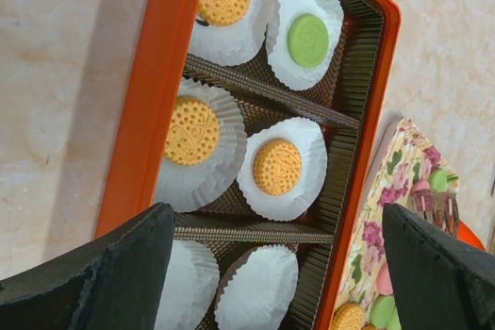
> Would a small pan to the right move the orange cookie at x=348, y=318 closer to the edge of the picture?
No
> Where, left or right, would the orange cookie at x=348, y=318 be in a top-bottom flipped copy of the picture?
Right
